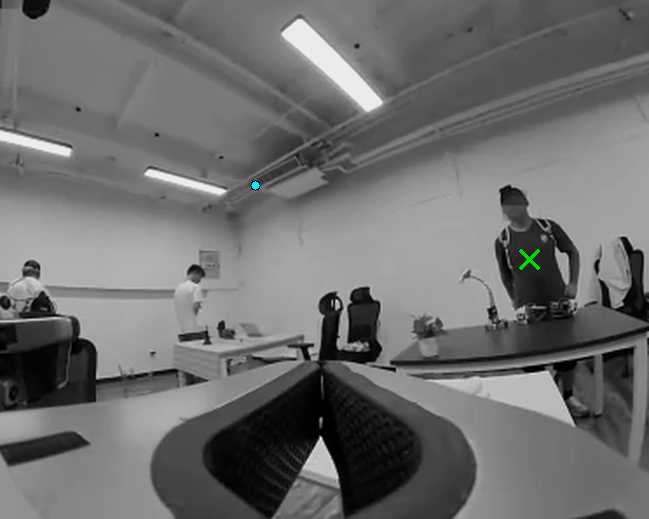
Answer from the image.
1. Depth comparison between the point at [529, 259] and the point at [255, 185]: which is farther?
The point at [255, 185]
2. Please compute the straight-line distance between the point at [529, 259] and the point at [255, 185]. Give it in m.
Around 4.28m
